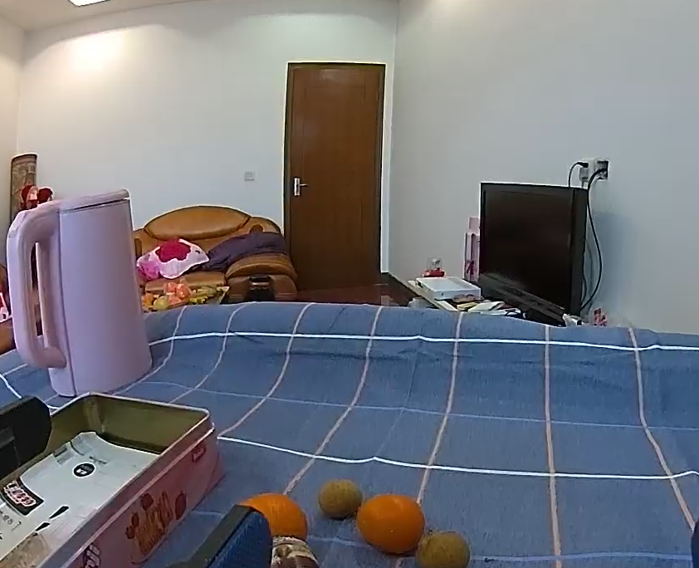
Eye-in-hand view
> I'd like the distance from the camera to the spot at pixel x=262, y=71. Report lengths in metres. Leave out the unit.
4.20
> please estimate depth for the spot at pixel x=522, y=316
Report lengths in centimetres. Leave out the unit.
186
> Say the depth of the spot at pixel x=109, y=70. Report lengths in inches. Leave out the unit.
154
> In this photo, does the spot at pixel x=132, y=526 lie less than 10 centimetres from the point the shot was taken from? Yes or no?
No.
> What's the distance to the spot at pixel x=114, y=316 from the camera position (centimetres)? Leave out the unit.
53
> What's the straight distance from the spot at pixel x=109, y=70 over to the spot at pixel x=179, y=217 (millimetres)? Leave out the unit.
1602
